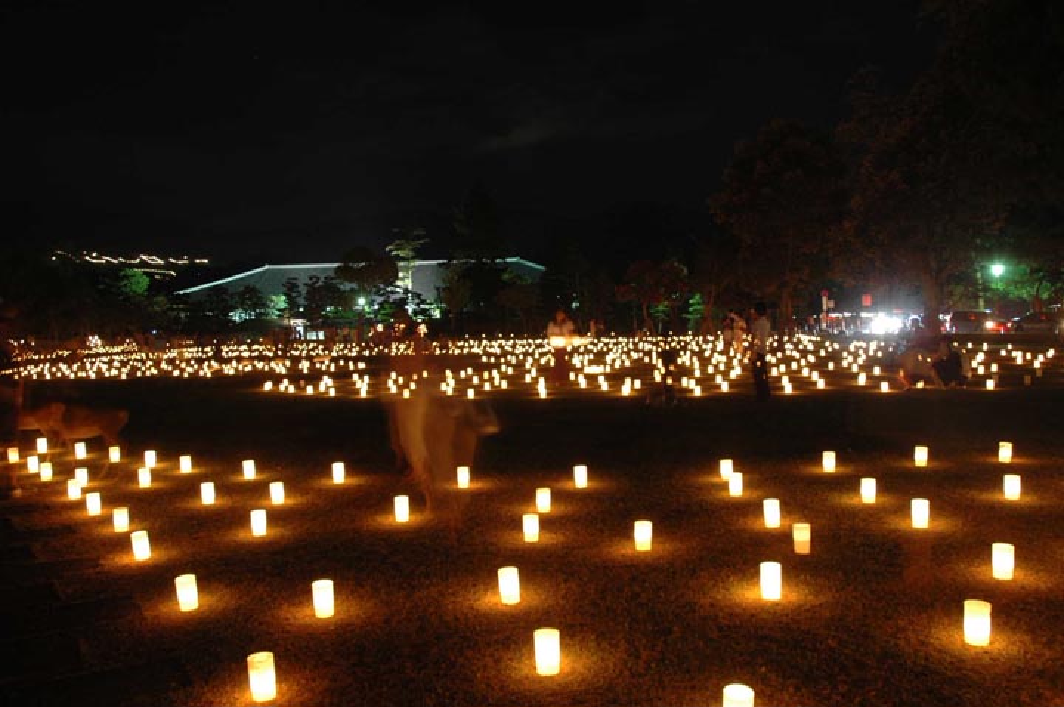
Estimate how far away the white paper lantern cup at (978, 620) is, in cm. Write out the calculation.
Endpoints: (976, 599), (976, 646)
Actual span: about 23.7 cm
Span in pixels = 646 - 599 = 47 px
Focal length: about 900 px
Distance = focal length * actual span / span in pixels = 900 * 23.7 / 47 = 453.8 cm
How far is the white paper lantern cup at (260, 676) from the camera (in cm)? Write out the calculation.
Endpoints: (259, 651), (264, 702)
Actual span: about 23.4 cm
Span in pixels = sqrt((264 - 259)^2 + (702 - 651)^2) = 51 px
Distance = focal length * actual span / span in pixels = 900 * 23.4 / 51 = 412.9 cm
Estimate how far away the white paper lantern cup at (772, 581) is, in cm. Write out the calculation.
Endpoints: (771, 561), (771, 601)
Actual span: about 23.3 cm
Span in pixels = 601 - 561 = 40 px
Distance = focal length * actual span / span in pixels = 900 * 23.3 / 40 = 524.2 cm
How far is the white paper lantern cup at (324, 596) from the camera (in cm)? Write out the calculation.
Endpoints: (322, 578), (324, 618)
Actual span: about 23.3 cm
Span in pixels = sqrt((324 - 322)^2 + (618 - 578)^2) = 40 px
Distance = focal length * actual span / span in pixels = 900 * 23.3 / 40 = 524.2 cm
